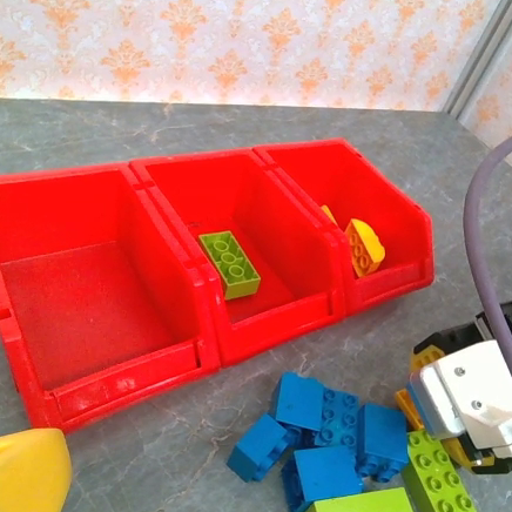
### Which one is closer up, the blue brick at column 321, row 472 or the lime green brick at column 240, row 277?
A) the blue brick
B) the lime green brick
A

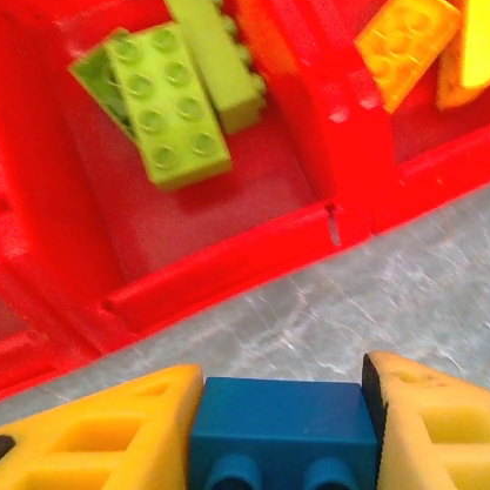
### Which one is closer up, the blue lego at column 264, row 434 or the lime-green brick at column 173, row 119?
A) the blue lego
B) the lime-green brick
A

